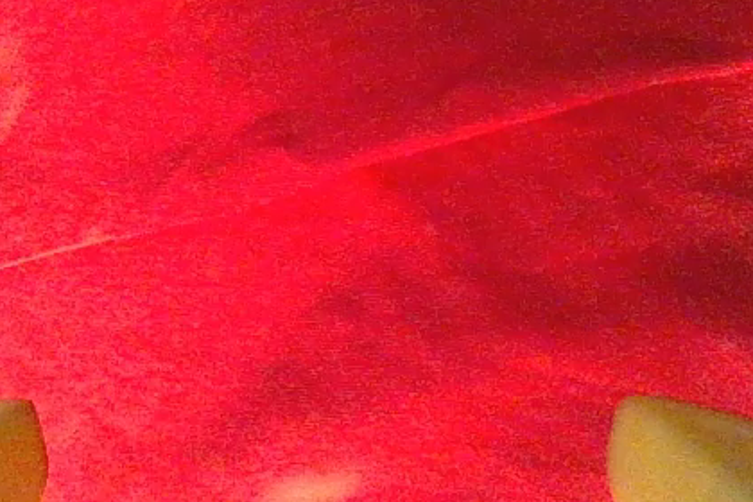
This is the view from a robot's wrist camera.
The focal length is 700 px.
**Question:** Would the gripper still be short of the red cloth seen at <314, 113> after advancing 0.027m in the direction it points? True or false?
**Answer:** true

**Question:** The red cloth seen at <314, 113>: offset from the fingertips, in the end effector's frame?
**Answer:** left 0.002m; up 0.023m; forward 0.059m

